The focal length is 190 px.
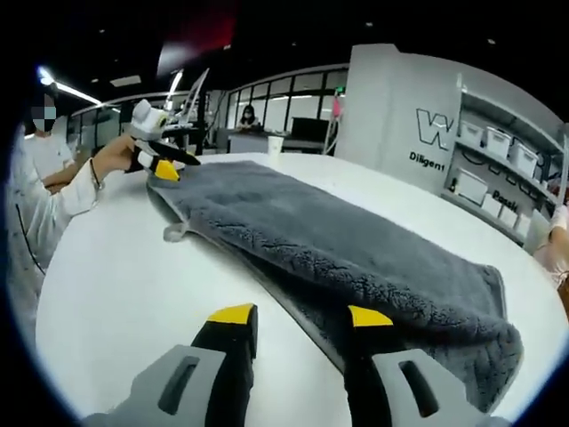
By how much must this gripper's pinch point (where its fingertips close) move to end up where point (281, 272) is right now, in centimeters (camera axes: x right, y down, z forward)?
(-2.4, -1.1, 3.4)

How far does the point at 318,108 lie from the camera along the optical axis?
343.9 cm

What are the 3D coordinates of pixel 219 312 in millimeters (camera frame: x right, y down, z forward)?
(-43, 52, 92)

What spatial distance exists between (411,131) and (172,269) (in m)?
2.765

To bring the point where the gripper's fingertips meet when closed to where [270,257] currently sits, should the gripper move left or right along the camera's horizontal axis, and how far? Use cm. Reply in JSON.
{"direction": "left", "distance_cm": 3.1}

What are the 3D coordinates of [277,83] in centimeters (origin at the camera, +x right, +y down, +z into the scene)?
(-46.1, -364.8, 395.4)

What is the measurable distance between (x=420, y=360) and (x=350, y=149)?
9.344ft

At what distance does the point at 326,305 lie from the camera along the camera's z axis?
0.457ft

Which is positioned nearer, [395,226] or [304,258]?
[304,258]

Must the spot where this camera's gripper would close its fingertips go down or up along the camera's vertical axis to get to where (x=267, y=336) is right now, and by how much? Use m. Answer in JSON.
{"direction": "down", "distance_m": 0.023}

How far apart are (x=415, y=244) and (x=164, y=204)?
407mm

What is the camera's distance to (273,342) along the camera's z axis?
0.353 ft

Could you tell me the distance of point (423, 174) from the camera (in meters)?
2.016

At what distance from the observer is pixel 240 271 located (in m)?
0.163

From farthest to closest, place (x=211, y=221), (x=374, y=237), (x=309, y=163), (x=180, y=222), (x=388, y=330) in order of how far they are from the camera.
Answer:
(x=309, y=163)
(x=374, y=237)
(x=180, y=222)
(x=211, y=221)
(x=388, y=330)

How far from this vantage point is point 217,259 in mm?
172

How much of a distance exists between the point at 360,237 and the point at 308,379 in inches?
7.58

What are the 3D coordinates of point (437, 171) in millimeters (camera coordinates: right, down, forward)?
(1836, -652, 1849)

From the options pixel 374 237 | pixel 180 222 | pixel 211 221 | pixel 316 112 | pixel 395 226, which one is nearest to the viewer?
pixel 211 221

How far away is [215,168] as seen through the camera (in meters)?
0.469

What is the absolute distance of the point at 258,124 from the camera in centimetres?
283.5

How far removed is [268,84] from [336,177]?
17.097 ft

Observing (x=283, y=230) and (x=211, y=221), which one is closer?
(x=211, y=221)

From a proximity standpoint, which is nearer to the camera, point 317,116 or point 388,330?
point 388,330

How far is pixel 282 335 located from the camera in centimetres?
11.3

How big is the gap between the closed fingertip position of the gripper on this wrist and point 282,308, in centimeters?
2.6

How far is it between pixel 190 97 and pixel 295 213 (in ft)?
2.745
